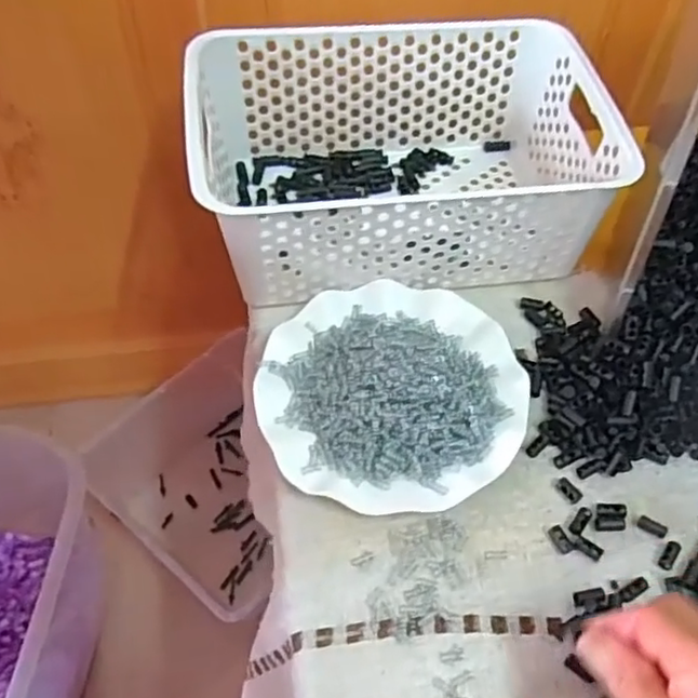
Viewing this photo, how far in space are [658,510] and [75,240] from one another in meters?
0.687

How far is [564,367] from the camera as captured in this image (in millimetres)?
498

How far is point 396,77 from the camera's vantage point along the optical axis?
1.974 ft

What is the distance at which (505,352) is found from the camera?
49.3 cm

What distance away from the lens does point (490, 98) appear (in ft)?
2.049

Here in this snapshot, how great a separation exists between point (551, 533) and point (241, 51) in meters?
0.434

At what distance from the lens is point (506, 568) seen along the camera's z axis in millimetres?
420

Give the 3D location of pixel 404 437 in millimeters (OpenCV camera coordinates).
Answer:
(36, 57, 443)

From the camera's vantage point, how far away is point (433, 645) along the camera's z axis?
39.3cm

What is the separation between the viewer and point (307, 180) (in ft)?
2.034

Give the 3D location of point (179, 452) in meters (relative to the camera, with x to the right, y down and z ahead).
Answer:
(-0.237, 0.146, 0.978)

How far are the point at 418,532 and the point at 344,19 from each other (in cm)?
46.7

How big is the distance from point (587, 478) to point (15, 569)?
2.444 ft

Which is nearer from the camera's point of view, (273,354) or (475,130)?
(273,354)

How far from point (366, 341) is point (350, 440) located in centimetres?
7.6

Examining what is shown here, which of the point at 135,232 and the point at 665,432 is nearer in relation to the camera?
the point at 665,432

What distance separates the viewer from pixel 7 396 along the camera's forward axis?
3.669ft

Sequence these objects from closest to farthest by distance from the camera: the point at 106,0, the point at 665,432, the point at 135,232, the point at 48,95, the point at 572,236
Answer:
the point at 665,432, the point at 572,236, the point at 106,0, the point at 48,95, the point at 135,232

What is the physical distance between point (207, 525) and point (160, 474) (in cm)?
9.7

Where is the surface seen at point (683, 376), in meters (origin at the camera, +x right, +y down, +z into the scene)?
(0.232, 0.019, 0.466)

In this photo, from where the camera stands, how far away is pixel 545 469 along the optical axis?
46.4 centimetres

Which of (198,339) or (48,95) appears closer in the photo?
(48,95)

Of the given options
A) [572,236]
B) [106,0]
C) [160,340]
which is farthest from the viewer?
[160,340]
